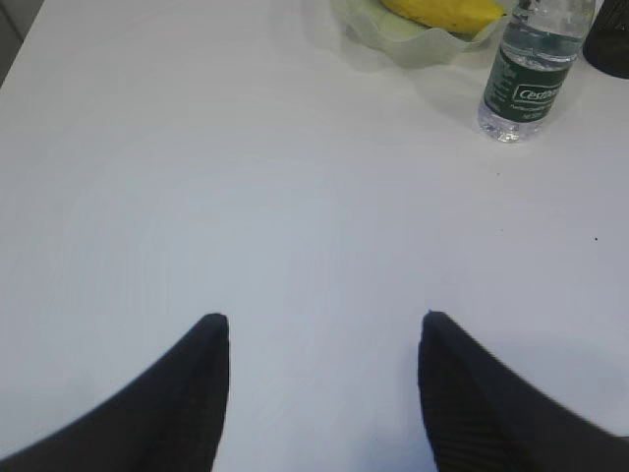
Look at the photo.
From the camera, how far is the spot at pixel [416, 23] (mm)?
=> 574 mm.
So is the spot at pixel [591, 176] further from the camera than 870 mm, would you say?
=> No.
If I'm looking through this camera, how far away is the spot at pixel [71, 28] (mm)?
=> 586 mm.
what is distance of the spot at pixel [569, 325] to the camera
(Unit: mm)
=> 352 mm.
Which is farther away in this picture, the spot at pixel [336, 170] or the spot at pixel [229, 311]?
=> The spot at pixel [336, 170].
